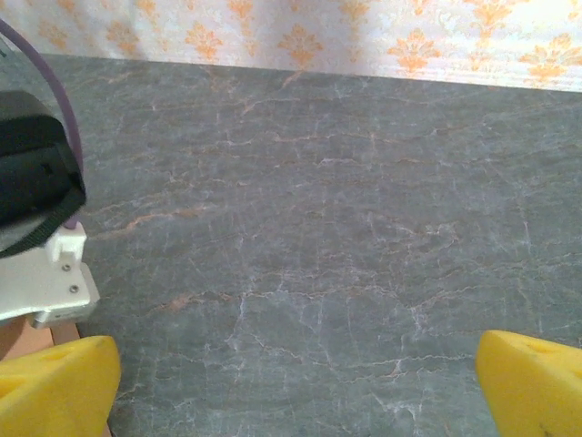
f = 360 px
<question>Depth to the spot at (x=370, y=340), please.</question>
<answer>approximately 283 mm</answer>
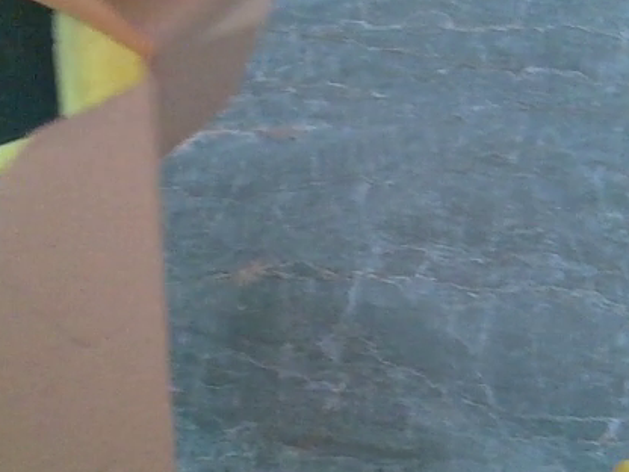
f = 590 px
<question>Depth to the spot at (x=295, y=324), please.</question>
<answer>approximately 305 mm</answer>
